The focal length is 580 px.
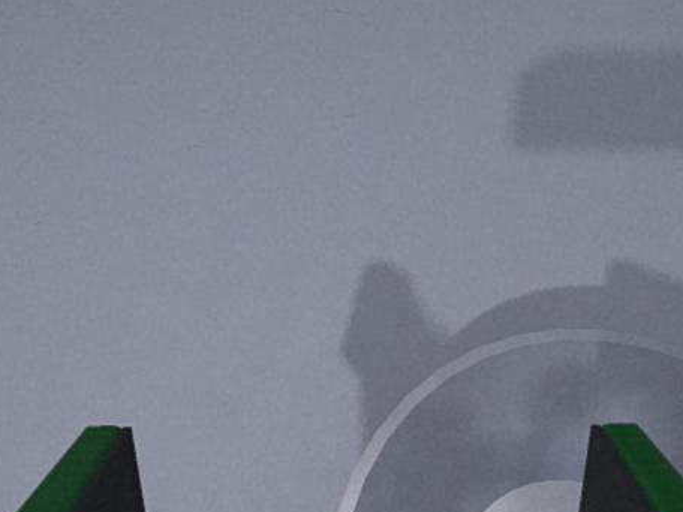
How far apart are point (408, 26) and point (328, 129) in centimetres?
7.5

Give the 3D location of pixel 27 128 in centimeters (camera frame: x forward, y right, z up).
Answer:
(24.8, -13.4, 5.5)

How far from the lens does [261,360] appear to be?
0.186 m

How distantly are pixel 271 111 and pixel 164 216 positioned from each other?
0.065m

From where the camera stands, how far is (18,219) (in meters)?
0.222

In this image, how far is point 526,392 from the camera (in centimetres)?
15.1

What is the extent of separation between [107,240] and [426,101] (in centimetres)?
13.9

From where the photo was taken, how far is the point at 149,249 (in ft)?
0.693

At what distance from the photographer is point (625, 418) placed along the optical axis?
0.495ft

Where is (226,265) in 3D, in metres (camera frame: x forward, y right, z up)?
(0.205, -0.040, -0.003)

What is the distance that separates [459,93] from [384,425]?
0.161 m

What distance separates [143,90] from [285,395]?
0.515ft

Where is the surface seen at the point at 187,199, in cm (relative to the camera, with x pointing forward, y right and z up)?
(22.2, -5.9, 2.2)

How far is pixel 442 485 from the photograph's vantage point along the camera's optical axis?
0.489 ft

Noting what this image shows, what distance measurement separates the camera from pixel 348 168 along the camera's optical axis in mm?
226

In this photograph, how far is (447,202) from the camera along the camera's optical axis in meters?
0.215

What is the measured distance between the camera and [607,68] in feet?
0.815
